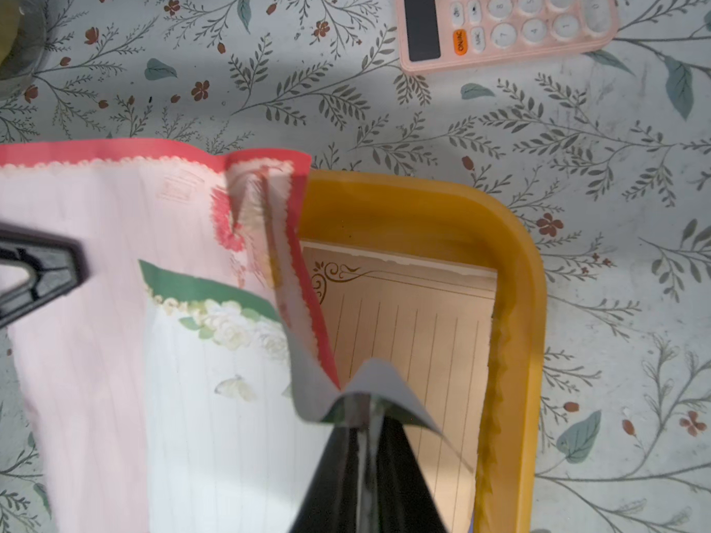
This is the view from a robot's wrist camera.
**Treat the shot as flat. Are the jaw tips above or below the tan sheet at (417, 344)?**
In the shot, the jaw tips are below the tan sheet at (417, 344).

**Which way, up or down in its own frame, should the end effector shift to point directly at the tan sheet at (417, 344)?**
You'd move down.

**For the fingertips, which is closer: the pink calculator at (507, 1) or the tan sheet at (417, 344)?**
Closer one's the tan sheet.

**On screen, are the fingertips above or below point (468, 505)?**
In the shot, the fingertips are above point (468, 505).

